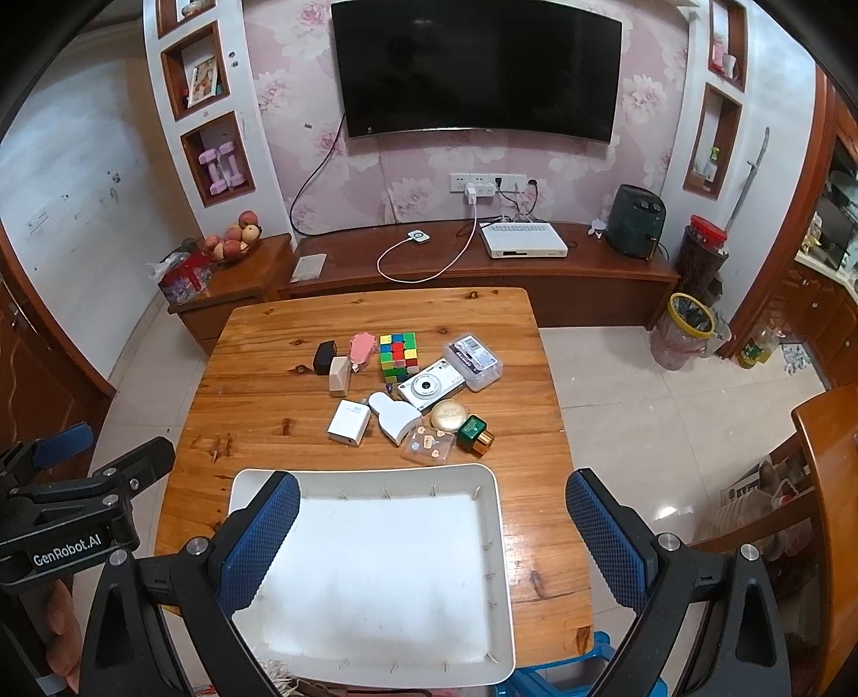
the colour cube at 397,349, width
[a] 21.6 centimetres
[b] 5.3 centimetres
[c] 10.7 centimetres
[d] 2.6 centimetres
[b]
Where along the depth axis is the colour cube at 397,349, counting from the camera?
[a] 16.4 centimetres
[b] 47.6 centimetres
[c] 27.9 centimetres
[b]
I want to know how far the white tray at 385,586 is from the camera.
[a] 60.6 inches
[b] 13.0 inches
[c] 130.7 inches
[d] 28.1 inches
[b]
